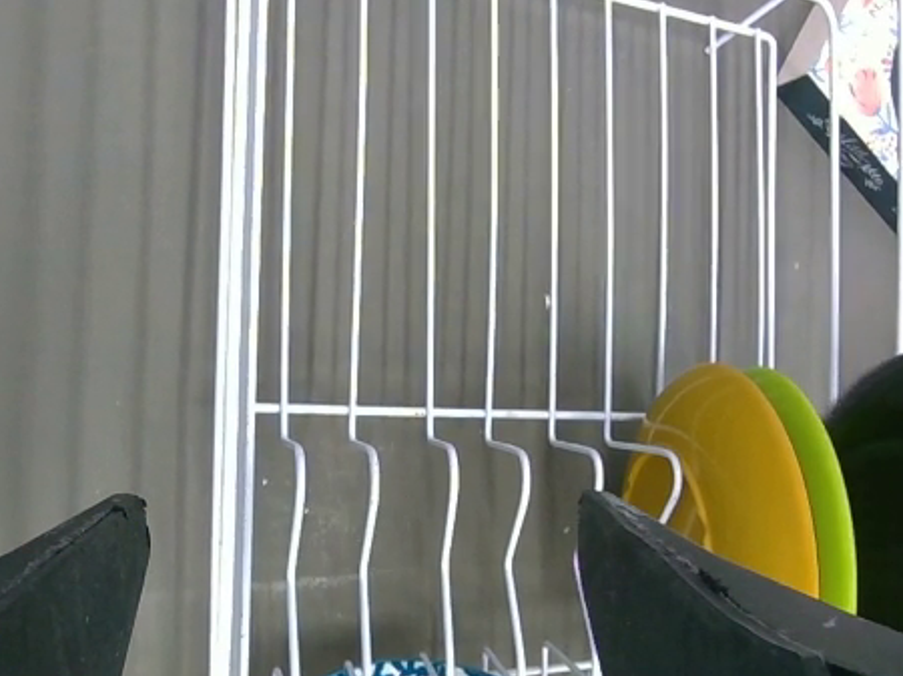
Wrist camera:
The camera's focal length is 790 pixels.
tcp to the lime-green plate near (813,448) along the approach axis, how far About 7 cm.
Should the end effector go left or right so it's aligned with the lime-green plate near (813,448)? Easy: right.
